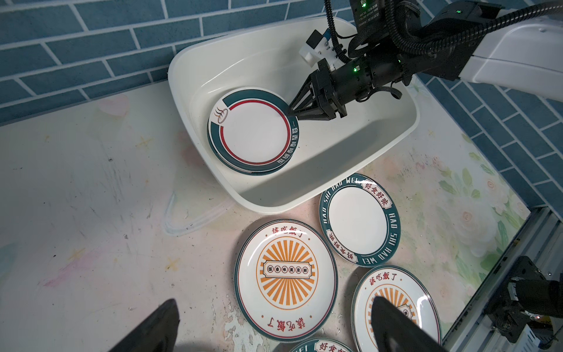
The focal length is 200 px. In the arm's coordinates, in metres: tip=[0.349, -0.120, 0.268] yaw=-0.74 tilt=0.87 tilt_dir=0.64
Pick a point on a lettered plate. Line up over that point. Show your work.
Lettered plate: at (286, 277)
Spot straight below the gripper: (242, 279)
Offset right in the image ≈ 0.075 m
Offset up in the image ≈ 0.001 m
Image right, in the arm's axes = (cos(yaw), sin(yaw)) = (cos(-0.74), sin(-0.74)) = (0.738, -0.674)
Image up, in the arm's axes = (-sin(yaw), cos(yaw)) = (0.674, 0.738)
Move = offset right × image right + offset up × image up = 0.075 × (0.738, -0.674) + 0.001 × (0.674, 0.738) = (0.056, -0.050) m
Goal = tip + move = (0.349, -0.120) + (0.056, -0.050) = (0.405, -0.170) m
Distance to move = √(0.056² + (-0.050)²) = 0.075 m
Lined up to begin with (within 0.02 m)? 0.075 ≥ 0.02, so no
